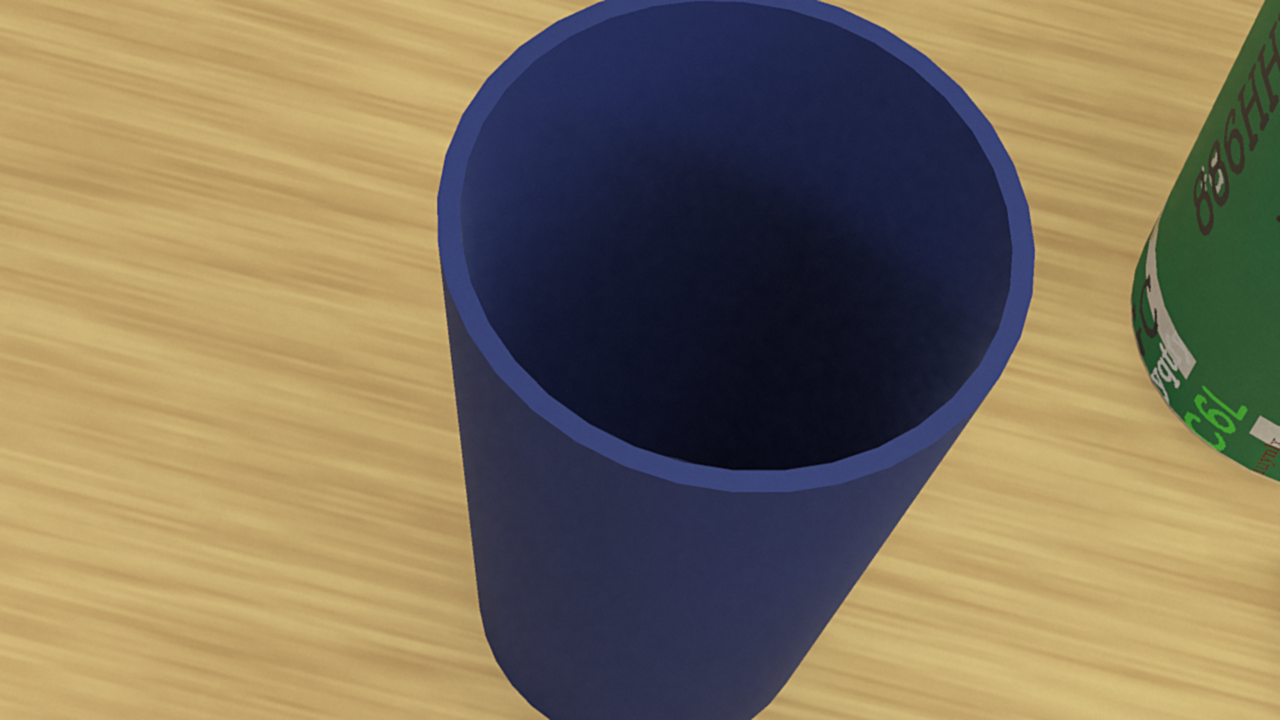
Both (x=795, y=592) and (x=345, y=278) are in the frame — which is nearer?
(x=795, y=592)

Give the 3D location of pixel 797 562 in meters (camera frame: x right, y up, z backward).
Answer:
(0.021, -0.027, -0.367)

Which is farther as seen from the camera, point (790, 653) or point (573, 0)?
point (573, 0)

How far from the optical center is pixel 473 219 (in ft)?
1.219

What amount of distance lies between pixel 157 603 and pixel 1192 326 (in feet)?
0.579

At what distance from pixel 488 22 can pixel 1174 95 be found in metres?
0.129

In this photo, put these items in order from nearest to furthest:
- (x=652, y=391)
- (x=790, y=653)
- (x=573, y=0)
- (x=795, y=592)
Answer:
(x=795, y=592)
(x=790, y=653)
(x=652, y=391)
(x=573, y=0)

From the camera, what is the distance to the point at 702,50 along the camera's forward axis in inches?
15.15

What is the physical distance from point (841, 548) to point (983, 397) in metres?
0.033

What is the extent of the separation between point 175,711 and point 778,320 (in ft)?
0.372

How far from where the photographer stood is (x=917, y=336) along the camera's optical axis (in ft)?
1.305

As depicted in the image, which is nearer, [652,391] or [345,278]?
[652,391]

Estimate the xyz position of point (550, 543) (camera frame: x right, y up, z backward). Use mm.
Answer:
(-12, -25, -377)

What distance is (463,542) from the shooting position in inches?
18.03

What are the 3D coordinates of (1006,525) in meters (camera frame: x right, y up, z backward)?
(0.062, -0.028, -0.470)

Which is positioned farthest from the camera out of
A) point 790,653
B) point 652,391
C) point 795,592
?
point 652,391

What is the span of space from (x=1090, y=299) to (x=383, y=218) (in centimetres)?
12.6

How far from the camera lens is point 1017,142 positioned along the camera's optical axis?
20.11 inches

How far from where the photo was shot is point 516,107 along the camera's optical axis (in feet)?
1.220

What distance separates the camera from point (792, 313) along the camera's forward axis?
1.394ft

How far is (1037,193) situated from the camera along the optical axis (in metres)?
0.506

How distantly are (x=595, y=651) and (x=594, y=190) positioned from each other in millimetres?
67

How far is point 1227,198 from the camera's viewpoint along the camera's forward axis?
0.440m
